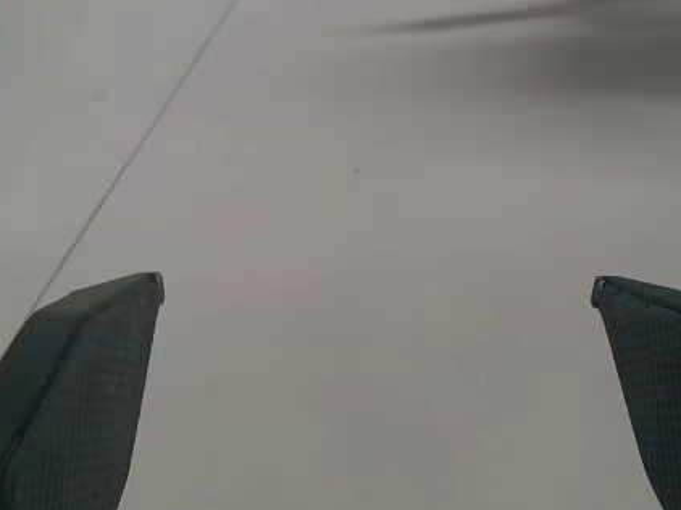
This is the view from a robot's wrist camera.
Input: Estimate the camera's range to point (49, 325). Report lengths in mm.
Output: 73 millimeters
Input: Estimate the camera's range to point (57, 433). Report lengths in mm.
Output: 64 millimeters
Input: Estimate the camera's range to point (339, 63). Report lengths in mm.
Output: 330 millimeters
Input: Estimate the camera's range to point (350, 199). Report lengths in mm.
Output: 256 millimeters
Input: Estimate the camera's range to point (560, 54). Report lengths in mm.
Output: 291 millimeters
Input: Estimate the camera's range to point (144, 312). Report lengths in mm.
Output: 96 millimeters
